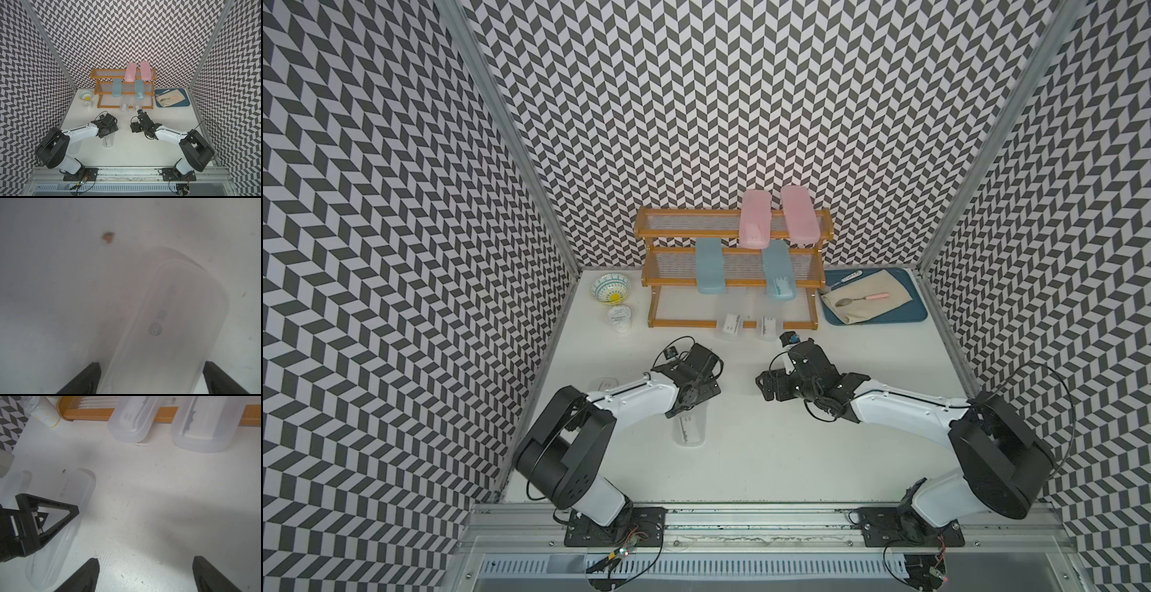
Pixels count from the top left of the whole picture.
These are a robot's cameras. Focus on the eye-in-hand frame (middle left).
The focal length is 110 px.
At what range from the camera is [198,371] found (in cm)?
10.2

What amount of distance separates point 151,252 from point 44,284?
0.302 feet

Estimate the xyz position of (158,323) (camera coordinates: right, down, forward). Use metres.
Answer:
(0.027, 0.025, 0.101)

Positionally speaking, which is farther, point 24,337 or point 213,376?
point 24,337

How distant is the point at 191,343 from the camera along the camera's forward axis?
10.1 centimetres

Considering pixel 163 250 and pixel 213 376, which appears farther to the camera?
pixel 163 250

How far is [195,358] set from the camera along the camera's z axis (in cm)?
10.2

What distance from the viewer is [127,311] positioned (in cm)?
10.0

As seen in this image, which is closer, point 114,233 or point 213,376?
point 213,376

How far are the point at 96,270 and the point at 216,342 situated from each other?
0.441 ft

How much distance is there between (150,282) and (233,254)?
0.089m

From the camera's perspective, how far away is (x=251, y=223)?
0.098 metres

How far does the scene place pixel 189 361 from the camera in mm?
101

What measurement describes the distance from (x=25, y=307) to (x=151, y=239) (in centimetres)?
11.5

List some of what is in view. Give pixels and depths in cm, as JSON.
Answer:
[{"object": "table", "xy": [48, 282], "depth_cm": 9.8}]

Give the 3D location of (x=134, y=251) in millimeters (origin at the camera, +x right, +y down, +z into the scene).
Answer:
(5, -37, 100)

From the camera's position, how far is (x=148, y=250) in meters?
0.100

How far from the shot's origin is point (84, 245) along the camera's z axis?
0.099 m
